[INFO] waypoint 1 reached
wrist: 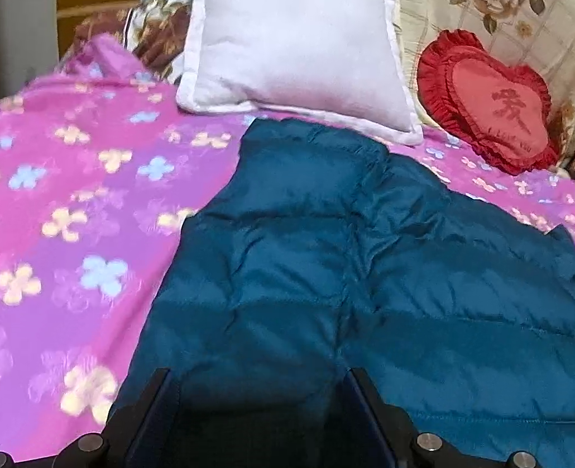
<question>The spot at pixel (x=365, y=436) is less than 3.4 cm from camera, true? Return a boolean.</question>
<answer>False</answer>
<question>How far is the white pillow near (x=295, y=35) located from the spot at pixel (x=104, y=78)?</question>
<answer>~33.7 cm.</answer>
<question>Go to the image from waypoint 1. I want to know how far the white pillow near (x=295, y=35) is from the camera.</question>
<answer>~48.7 cm.</answer>
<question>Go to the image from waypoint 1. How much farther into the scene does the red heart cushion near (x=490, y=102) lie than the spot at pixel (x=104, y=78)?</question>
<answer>~16.1 cm.</answer>
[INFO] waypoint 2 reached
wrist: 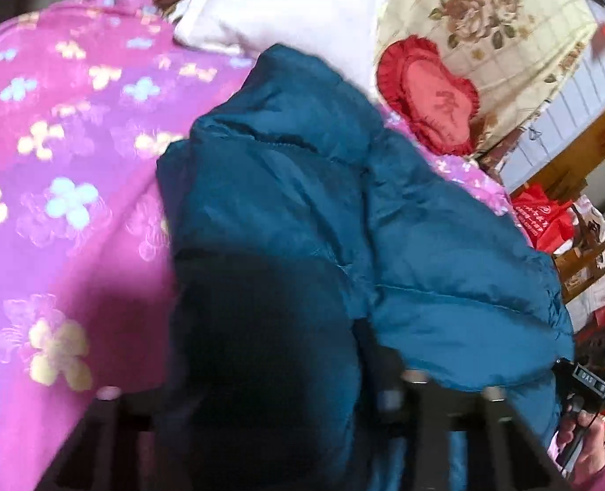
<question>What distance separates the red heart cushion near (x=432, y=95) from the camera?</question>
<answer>~64.5 cm.</answer>
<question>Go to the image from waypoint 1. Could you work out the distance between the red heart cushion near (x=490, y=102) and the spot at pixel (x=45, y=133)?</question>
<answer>~86.6 cm.</answer>
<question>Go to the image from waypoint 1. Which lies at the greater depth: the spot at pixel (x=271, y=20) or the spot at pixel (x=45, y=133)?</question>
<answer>The spot at pixel (x=271, y=20).</answer>
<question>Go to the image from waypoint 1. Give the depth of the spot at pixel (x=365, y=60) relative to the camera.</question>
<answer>~52.5 cm.</answer>
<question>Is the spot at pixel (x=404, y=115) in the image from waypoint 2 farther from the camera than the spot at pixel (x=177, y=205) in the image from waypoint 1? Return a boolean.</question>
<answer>True</answer>
